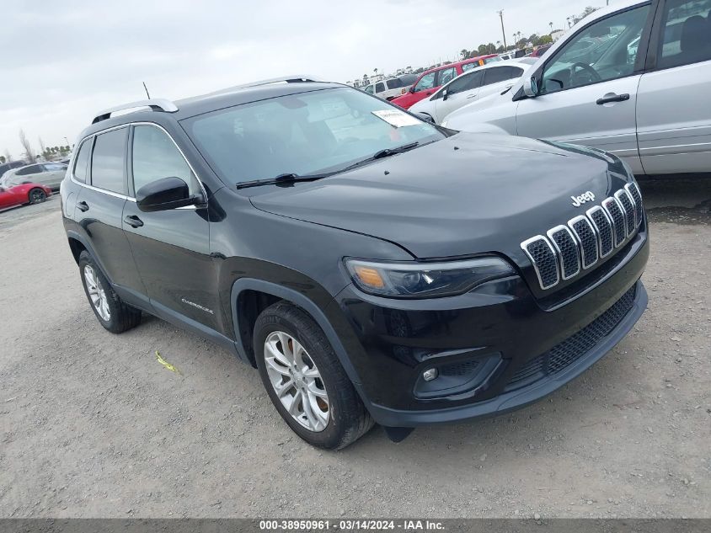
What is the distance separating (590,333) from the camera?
104 inches

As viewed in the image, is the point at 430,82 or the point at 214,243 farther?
the point at 430,82

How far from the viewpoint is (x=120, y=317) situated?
4919 millimetres

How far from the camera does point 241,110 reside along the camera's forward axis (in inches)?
140

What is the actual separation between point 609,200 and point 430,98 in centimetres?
1122

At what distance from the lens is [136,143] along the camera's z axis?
386cm

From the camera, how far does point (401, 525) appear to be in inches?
94.9

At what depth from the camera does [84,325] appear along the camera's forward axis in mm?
5635

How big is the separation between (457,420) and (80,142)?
13.3 ft

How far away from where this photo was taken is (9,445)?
368cm

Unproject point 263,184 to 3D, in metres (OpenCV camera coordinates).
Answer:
(-0.48, -0.42, 3.05)

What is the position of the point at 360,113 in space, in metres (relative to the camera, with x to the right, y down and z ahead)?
(0.03, -1.00, 3.86)

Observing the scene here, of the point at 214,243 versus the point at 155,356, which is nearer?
the point at 214,243

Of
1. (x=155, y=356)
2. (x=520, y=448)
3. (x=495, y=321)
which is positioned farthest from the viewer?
(x=155, y=356)

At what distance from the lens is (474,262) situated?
7.42ft

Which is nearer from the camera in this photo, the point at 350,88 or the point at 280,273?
the point at 280,273

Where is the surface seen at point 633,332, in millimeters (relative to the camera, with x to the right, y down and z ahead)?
(1627, 385, 3450)

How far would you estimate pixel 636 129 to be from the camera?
486 centimetres

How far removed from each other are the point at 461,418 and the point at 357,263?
0.75 meters

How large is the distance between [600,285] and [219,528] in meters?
1.97

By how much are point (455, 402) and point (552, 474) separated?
22.3 inches

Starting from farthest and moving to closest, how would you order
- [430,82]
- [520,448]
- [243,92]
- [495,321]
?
[430,82], [243,92], [520,448], [495,321]

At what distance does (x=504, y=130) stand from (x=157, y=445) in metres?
4.35
